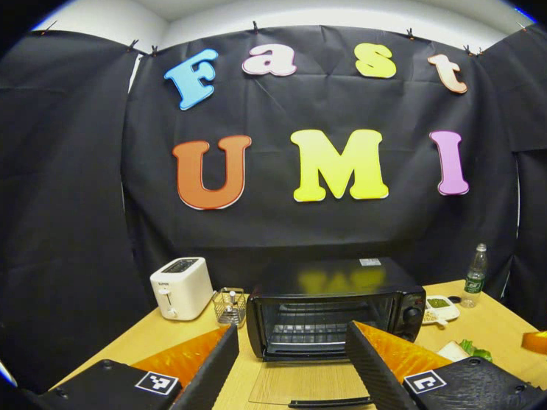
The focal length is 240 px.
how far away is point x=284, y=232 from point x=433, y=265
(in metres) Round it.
Approximately 0.58m.
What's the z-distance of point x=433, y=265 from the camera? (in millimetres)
That's 697mm.
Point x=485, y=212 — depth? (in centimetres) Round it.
66cm.
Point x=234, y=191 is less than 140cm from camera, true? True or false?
True.
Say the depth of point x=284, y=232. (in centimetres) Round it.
Roughly 76cm from the viewpoint.
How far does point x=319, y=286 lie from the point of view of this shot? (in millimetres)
About 377mm from the camera.
